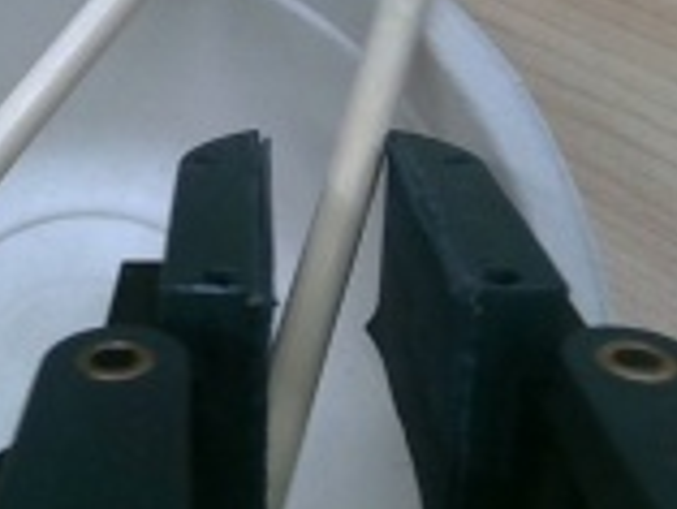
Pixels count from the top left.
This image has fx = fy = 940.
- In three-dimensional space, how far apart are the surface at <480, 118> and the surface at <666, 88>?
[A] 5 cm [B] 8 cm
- B
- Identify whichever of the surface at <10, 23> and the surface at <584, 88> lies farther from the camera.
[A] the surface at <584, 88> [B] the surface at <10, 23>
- A
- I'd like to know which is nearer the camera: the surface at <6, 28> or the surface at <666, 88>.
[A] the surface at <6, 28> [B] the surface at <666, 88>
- A
